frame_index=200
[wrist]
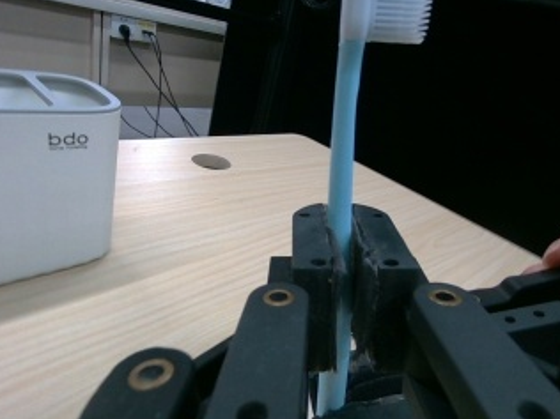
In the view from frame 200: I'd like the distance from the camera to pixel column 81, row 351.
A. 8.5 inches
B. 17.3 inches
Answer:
A
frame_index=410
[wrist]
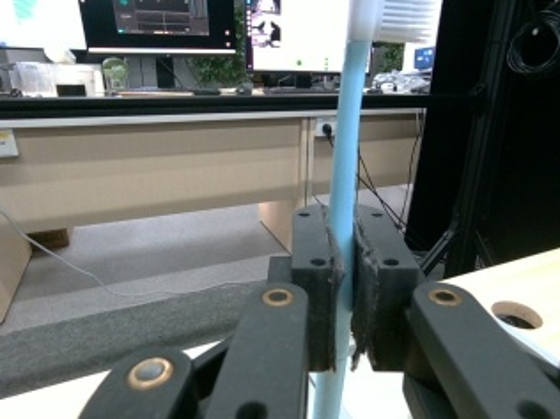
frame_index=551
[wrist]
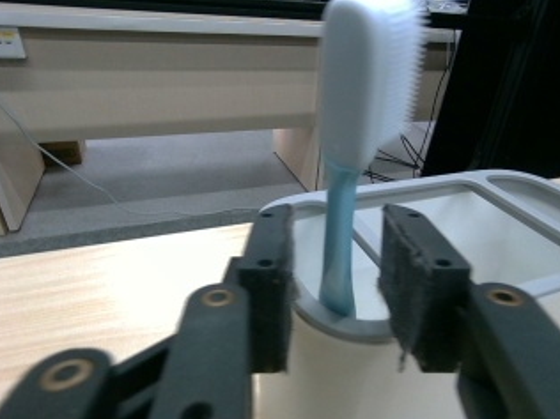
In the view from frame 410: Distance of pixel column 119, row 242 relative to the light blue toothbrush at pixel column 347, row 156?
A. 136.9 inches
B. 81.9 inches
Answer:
B
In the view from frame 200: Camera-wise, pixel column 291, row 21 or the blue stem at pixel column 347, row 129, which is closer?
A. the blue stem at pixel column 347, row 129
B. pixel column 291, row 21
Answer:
A
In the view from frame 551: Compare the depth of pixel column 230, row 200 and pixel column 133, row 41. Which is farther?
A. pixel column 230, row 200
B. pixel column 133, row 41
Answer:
A
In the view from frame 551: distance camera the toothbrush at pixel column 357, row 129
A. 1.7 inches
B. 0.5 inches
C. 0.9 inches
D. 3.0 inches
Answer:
D
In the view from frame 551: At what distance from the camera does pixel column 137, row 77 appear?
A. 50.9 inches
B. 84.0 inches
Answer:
A
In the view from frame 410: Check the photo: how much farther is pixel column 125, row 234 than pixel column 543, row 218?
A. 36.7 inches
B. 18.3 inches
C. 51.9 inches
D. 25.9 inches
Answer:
A
